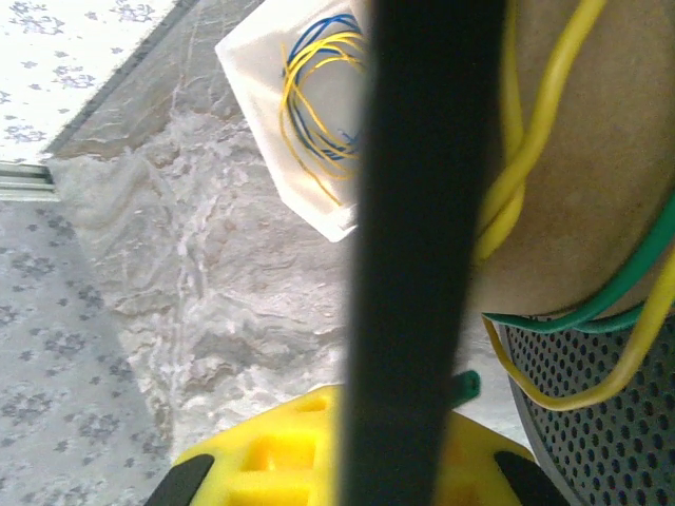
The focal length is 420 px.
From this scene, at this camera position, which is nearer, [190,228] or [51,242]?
[190,228]

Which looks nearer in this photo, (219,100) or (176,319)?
(219,100)

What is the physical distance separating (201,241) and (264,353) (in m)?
0.141

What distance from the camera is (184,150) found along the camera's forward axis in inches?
18.04

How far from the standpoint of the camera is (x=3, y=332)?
488mm

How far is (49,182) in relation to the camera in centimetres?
59.3

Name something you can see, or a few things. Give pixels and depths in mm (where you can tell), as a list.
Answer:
- yellow cable (513, 85)
- spool (329, 139): 362 mm
- white tray (250, 59): 335 mm

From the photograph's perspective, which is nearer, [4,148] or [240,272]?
[240,272]

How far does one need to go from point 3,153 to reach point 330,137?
46.7 centimetres

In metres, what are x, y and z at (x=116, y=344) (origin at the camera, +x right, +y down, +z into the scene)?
(-0.328, 0.131, 0.595)

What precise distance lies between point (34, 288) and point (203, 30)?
39.7 centimetres

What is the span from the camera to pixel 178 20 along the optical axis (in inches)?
17.63

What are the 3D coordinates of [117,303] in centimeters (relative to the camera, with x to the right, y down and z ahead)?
(-29.0, 6.4, 52.9)

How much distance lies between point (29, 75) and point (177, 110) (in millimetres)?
161

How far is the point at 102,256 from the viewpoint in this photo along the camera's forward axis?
0.532 m

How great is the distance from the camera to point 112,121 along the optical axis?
0.502 meters

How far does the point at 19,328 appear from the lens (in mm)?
503

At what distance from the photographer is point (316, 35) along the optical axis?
33.2 cm
